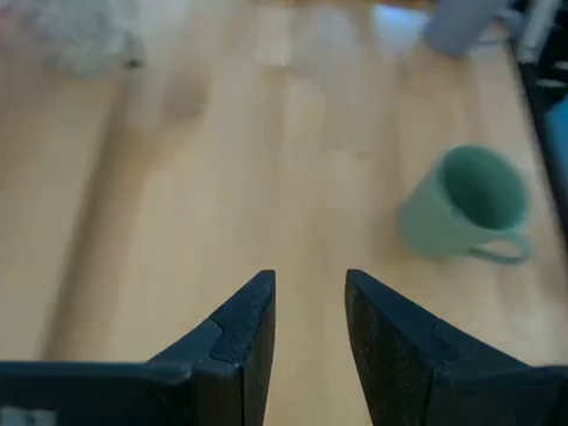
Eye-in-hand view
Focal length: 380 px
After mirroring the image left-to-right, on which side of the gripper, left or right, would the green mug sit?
left

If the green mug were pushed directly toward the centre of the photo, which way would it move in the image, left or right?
left

